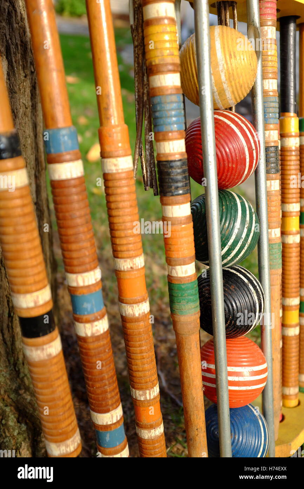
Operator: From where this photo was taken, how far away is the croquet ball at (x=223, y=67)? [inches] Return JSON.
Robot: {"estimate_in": 26.0}
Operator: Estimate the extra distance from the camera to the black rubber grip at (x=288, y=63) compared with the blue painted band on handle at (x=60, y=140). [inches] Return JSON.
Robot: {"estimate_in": 9.1}
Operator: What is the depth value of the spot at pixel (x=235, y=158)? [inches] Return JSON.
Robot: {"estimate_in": 26.7}
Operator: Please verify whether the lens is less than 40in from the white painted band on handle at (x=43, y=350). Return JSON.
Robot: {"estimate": true}
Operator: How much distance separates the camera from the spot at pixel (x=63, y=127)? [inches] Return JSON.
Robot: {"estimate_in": 23.1}
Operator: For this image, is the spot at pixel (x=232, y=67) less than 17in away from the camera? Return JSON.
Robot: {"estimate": false}
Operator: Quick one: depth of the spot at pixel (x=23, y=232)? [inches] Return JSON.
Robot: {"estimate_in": 22.8}
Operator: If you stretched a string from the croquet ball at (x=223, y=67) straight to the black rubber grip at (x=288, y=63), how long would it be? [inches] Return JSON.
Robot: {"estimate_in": 7.5}
